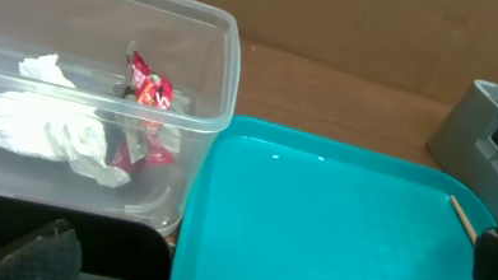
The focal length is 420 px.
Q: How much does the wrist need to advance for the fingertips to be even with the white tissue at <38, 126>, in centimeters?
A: 17.0
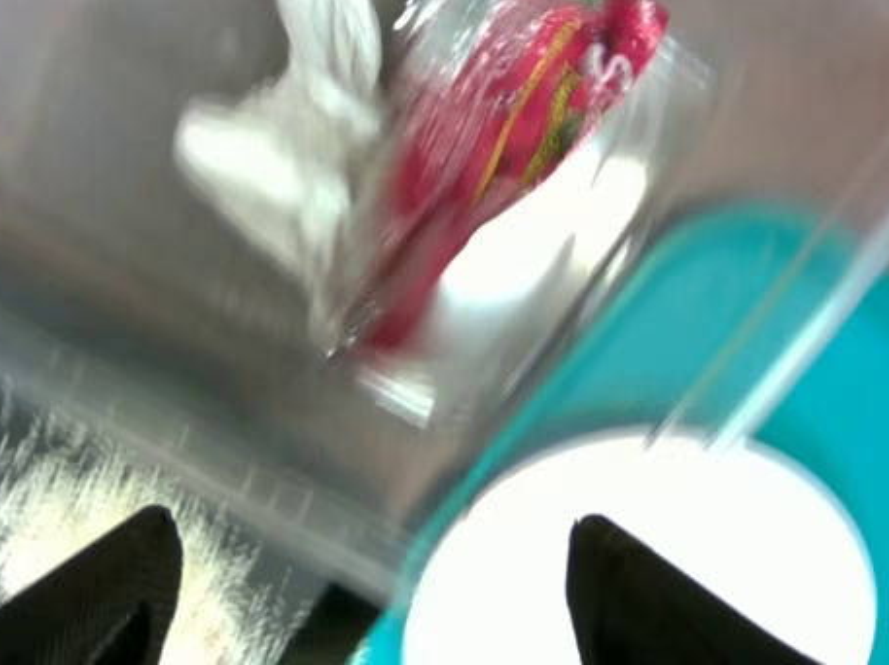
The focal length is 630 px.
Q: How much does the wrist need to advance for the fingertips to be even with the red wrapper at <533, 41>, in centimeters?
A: 13.1
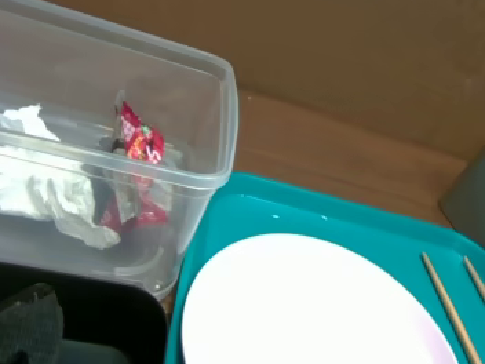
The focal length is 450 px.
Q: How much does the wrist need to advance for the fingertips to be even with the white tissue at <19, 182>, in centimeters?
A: 17.0
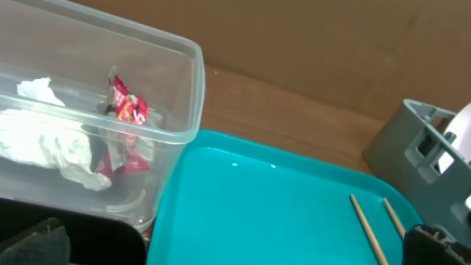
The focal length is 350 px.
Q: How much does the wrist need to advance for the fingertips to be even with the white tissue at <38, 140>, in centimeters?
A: 16.9
